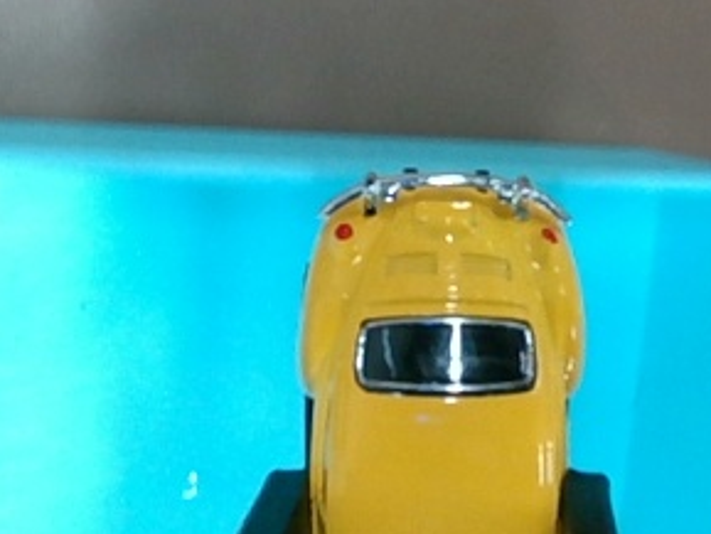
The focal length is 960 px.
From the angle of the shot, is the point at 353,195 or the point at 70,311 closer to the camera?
the point at 353,195

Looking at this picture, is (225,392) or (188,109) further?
(225,392)

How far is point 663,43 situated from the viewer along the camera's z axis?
304mm

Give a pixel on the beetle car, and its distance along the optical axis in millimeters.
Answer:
[434,476], 143 millimeters

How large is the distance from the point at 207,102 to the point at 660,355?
17.1 cm

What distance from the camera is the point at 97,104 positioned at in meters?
0.275

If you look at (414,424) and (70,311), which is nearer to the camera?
(414,424)

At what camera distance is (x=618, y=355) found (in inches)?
13.04

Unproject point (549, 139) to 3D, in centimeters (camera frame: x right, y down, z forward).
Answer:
(6.4, -4.2, 30.6)

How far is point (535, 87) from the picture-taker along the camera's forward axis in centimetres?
30.0

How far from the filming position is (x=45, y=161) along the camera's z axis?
7.15 inches

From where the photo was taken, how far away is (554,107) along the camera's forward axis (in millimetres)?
303

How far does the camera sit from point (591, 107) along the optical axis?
1.002 feet

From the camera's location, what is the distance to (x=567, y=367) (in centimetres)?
14.8

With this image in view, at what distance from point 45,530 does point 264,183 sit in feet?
0.397

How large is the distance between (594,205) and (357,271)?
7.20 inches

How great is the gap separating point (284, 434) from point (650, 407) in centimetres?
12.5

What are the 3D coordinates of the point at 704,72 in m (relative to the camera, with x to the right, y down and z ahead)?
(0.120, -0.066, 0.311)
